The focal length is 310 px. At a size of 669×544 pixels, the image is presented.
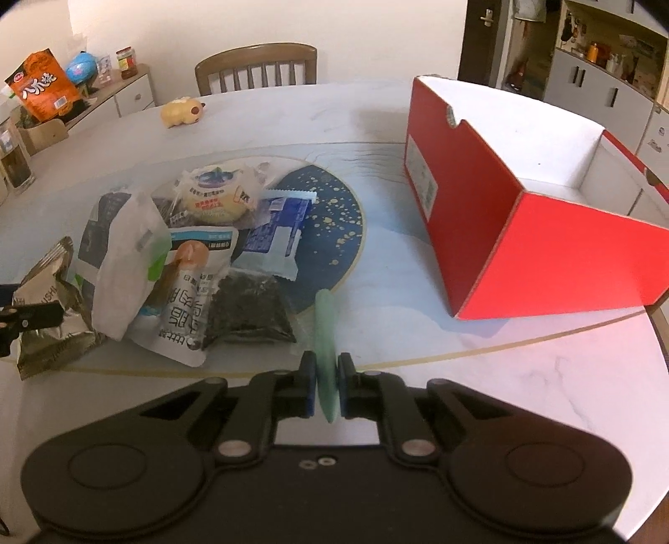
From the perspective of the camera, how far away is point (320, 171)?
32.0 cm

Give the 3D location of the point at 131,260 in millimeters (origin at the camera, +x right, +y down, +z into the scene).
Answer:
(-117, -15, 160)

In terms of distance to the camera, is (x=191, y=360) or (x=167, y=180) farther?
(x=167, y=180)

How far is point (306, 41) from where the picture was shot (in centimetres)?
91.8

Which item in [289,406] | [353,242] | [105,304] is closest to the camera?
[289,406]

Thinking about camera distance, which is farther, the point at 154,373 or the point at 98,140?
the point at 98,140

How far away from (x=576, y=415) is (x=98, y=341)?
356mm

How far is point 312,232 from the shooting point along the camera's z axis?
0.849 ft

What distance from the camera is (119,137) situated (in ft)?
1.463

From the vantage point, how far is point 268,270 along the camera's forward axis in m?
0.218

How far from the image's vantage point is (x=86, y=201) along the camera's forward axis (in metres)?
0.314

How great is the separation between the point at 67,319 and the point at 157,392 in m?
0.098

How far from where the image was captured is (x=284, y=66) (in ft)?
3.211

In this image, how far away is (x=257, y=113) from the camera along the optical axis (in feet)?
1.458

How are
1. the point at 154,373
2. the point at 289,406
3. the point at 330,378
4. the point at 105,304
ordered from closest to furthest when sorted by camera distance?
1. the point at 289,406
2. the point at 330,378
3. the point at 105,304
4. the point at 154,373

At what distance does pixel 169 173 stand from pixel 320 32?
3.288ft

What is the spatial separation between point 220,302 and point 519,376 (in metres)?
0.203

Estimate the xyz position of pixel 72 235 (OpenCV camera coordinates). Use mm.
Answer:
(-301, -60, 272)

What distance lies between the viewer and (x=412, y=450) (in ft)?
0.181

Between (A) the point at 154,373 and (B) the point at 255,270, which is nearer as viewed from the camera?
(A) the point at 154,373

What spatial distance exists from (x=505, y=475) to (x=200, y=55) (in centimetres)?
138.2

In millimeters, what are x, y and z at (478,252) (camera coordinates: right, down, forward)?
(86, -19, 163)

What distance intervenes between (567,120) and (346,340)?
0.370 m
